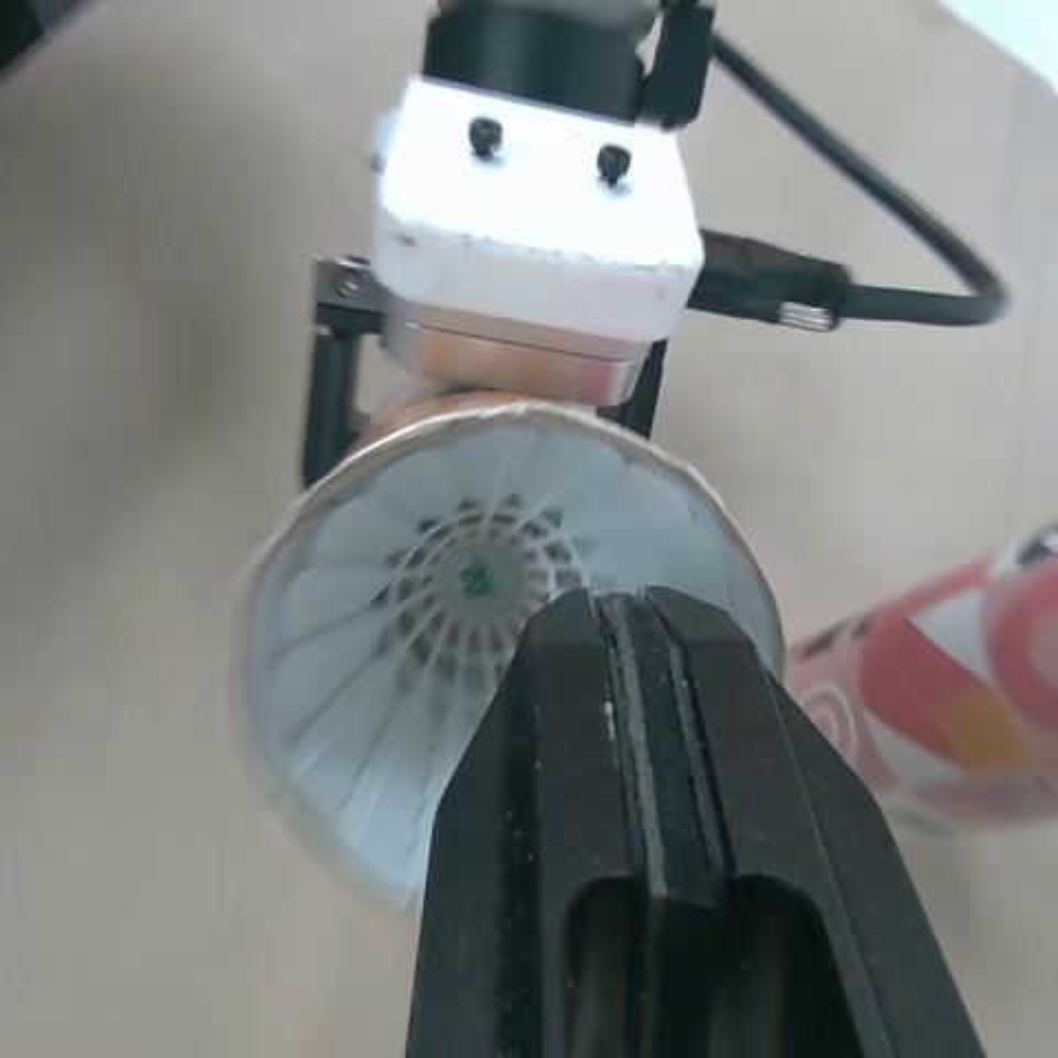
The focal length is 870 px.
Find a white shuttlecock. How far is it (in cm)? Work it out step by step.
Position in the image: (402, 578)
Endpoints: (263, 755), (698, 477)
Size in pixels = √((698 - 263)² + (755 - 477)²) = 516 px
Real size ≈ 7.0 cm
Distance from the camera = focal length · real size / size in pixels = 870 · 7.0 / 516 = 11.8 cm
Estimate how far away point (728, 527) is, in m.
0.116
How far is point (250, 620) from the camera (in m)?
0.112
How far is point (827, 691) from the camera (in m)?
0.231
